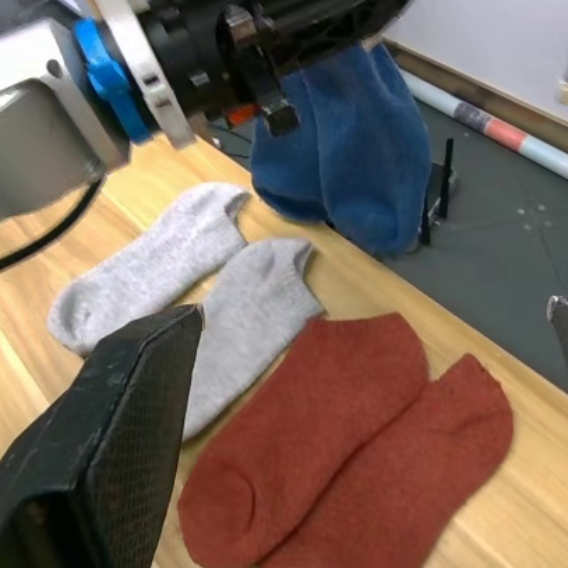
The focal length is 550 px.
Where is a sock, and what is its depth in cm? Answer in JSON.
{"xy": [348, 377], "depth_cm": 35.1}
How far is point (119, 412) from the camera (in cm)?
6.7
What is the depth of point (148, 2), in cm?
19.8
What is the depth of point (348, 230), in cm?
39.8
